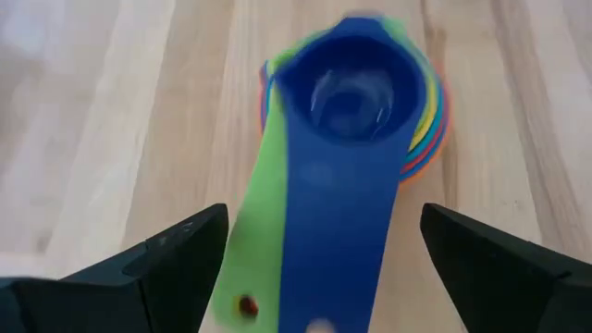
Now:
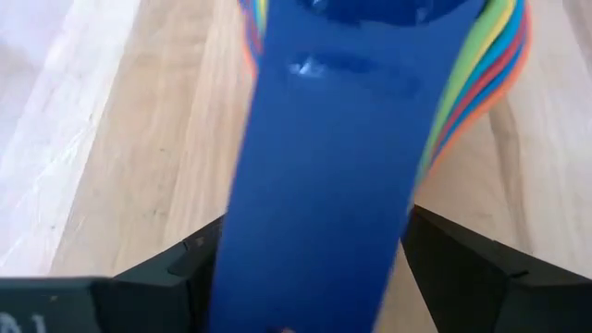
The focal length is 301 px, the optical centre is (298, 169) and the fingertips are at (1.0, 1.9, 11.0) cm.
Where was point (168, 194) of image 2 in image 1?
[202, 198]
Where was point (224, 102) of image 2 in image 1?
[240, 125]
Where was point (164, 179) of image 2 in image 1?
[197, 187]
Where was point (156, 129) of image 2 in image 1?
[189, 146]
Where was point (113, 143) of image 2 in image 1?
[157, 158]
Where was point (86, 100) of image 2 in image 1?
[131, 126]
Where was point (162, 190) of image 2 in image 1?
[197, 194]
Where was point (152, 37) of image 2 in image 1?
[179, 71]
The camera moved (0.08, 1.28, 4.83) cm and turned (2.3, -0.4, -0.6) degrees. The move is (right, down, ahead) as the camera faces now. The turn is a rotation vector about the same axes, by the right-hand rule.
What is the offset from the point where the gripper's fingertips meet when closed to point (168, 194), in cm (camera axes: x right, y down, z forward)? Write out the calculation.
Same point in image 1: (202, 198)
Lens distortion: small
Without the rotation = (202, 198) rotated by (-2.3, 0.4, 0.6) degrees = (204, 209)
Shift in x = 204 − 168 = 36 px
Pixels from centre = 204 − 298 = -94 px
Depth = (focal length × move right − pixels from centre × move ahead) / shift = (301 × 0.08 − (-94) × 4.83) / 36 = (24.08 − (-454.02)) / 36 = 478.1 / 36 = 13.3 cm
Right of the camera = (x − centre x) × depth / focal length = (168 − 298) × 13.3 / 301 = -5.7 cm
Down from the camera = (y − centre y) × depth / focal length = (194 − 169) × 13.3 / 301 = 1.1 cm
Offset = (right, down, depth) − fingertips = (-5.7, 1.1, 13.3) − (1.0, 1.9, 11.0) = (-6.7, -0.8, 2.3) cm
Between the fingers? no
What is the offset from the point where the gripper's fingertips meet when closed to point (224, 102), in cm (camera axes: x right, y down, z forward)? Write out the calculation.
Same point in image 1: (240, 125)
Lens distortion: small
Without the rotation = (240, 125) rotated by (-2.3, 0.4, 0.6) degrees = (243, 137)
Shift in y = 137 − 102 = 35 px
Pixels from centre = 137 − 169 = -32 px
Depth = (focal length × move down − pixels from centre × move ahead) / shift = (301 × 1.28 − (-32) × 4.83) / 35 = (385.28 − (-154.56)) / 35 = 539.84 / 35 = 15.4 cm
Right of the camera = (x − centre x) × depth / focal length = (224 − 298) × 15.4 / 301 = -3.8 cm
Down from the camera = (y − centre y) × depth / focal length = (102 − 169) × 15.4 / 301 = -3.4 cm
Offset = (right, down, depth) − fingertips = (-3.8, -3.4, 15.4) − (1.0, 1.9, 11.0) = (-4.8, -5.3, 4.4) cm
Between the fingers? no
